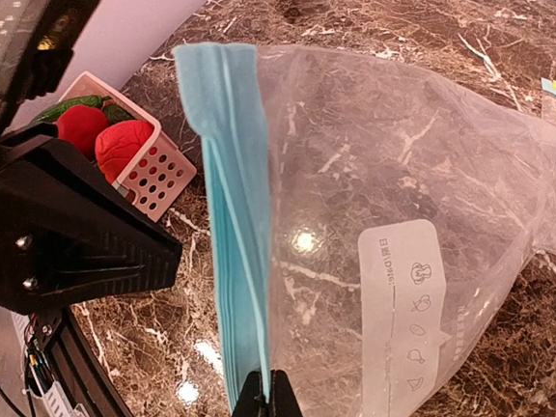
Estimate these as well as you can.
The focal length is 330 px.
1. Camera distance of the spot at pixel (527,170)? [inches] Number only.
8.8
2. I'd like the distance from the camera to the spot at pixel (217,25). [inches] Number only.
18.7
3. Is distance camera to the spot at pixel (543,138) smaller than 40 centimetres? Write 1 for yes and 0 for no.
1
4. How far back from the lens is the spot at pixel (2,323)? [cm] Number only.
39.5
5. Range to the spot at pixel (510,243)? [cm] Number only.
20.8
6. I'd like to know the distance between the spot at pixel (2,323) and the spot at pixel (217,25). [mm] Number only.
615
